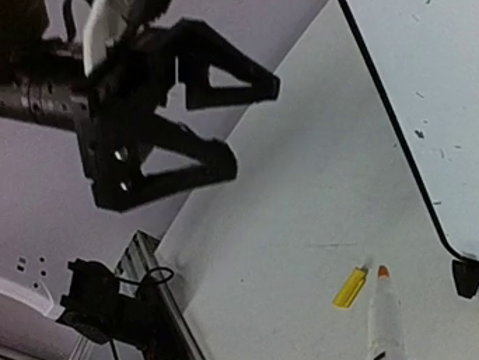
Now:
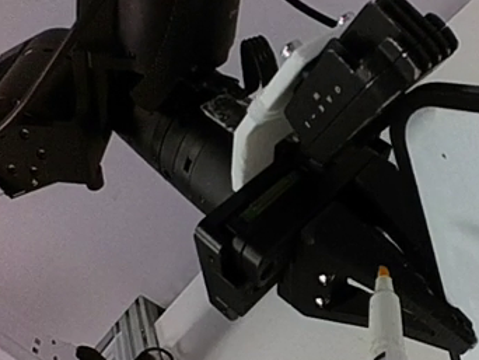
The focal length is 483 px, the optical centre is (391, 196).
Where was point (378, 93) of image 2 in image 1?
moved
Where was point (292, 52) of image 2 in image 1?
moved
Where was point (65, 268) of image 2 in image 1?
[66, 212]
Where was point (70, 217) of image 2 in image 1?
[66, 161]
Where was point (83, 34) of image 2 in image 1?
moved
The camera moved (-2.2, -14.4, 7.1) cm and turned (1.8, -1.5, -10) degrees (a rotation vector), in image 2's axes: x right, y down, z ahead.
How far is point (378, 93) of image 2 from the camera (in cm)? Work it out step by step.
In image 1: it moved, so can't triangulate
Depth ≈ 12.1 cm
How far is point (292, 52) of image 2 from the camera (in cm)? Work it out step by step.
In image 1: it moved, so can't triangulate
Depth ≈ 12.7 cm
